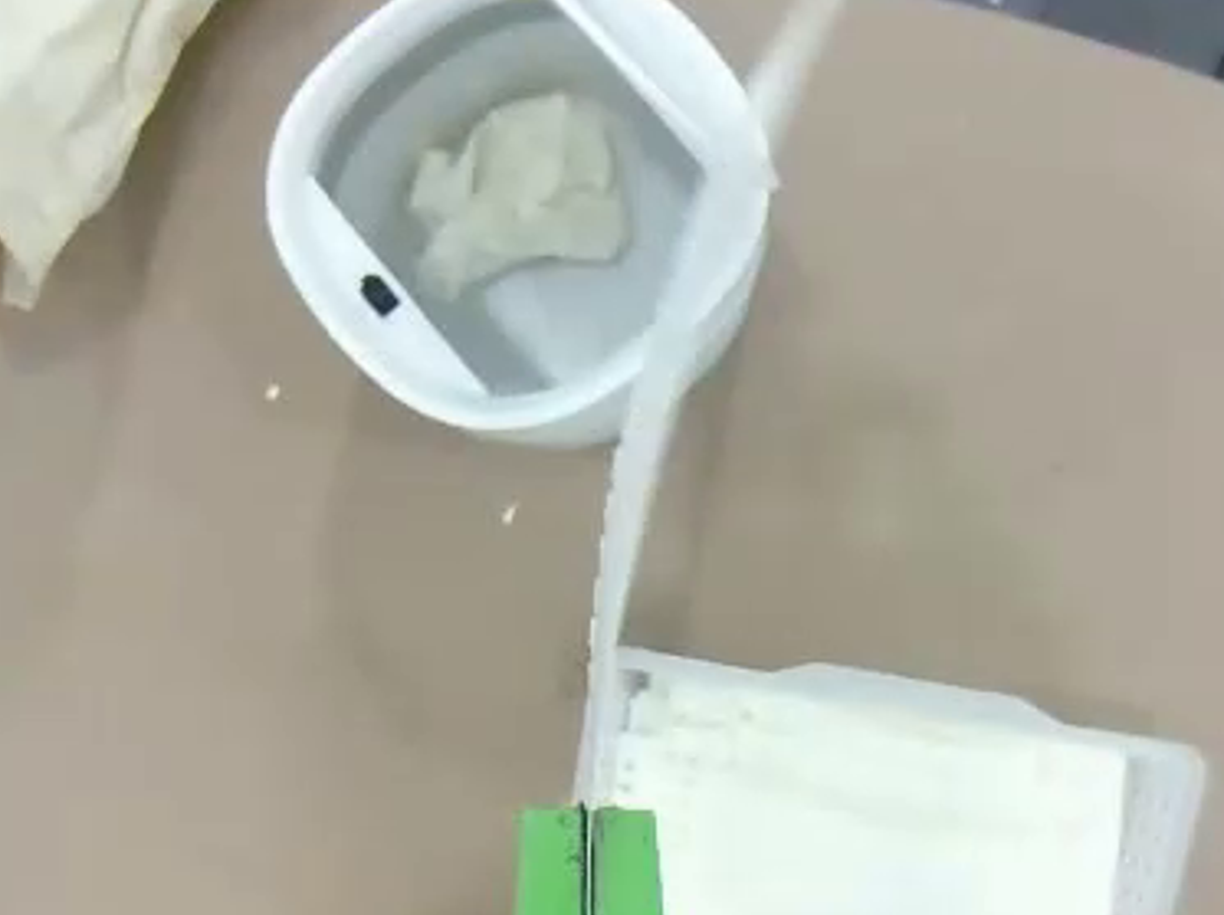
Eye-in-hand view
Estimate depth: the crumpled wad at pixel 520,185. Approximately 40.7 centimetres
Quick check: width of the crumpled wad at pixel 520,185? Approximately 7.9 centimetres
